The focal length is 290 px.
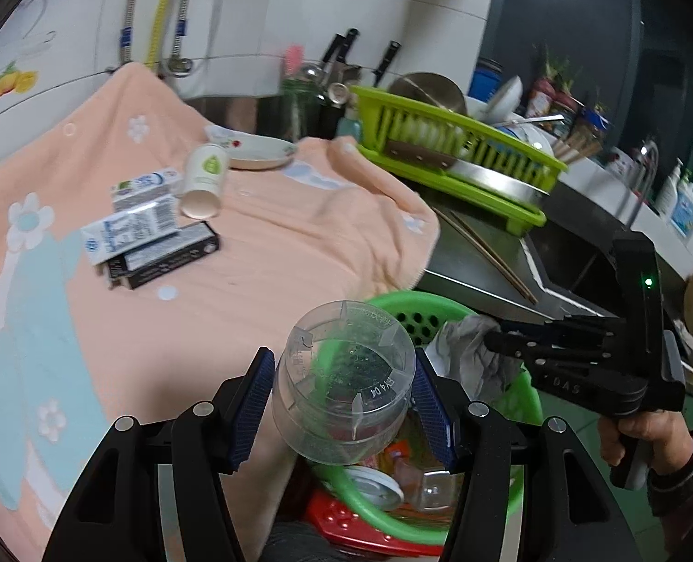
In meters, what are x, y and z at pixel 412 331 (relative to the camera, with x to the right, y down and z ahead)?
(0.082, 0.063, 0.345)

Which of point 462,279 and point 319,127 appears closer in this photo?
point 462,279

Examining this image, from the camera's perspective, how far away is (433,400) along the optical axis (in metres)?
0.083

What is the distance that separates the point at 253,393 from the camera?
0.281ft

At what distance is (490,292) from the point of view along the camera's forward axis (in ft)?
1.097

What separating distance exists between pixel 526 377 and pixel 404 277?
20.1 cm

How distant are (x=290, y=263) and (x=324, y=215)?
89 mm

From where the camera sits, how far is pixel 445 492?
234 millimetres

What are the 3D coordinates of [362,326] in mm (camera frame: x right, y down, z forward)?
(6, 16, 101)

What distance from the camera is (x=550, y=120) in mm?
384

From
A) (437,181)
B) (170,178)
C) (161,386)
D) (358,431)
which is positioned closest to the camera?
(358,431)

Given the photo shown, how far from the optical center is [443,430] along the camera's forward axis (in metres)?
0.070

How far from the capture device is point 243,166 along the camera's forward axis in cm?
44.0

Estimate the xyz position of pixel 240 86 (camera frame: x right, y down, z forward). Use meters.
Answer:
(-0.252, -0.468, 0.531)

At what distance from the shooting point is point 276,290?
0.854 feet

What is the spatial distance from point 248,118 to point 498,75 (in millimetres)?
675

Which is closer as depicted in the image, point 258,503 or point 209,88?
point 258,503

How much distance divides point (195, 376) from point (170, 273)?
4.82 inches

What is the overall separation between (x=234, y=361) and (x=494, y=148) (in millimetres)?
488

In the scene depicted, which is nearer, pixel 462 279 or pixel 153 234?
pixel 153 234

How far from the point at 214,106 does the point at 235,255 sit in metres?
0.540

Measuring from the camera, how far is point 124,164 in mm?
335

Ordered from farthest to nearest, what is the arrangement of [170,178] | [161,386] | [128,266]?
[170,178] → [128,266] → [161,386]
